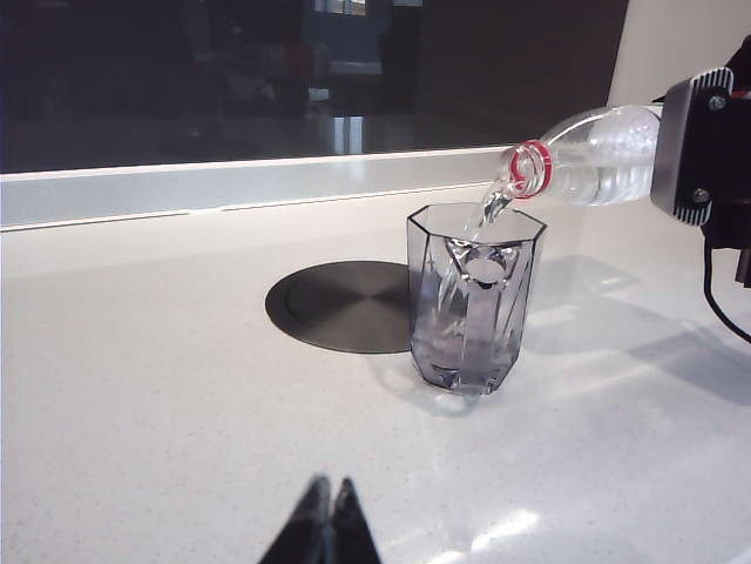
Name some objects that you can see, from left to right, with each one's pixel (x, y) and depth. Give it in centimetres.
1. black round disc: [353, 306], 43.6 cm
2. clear drinking glass: [469, 287], 29.8 cm

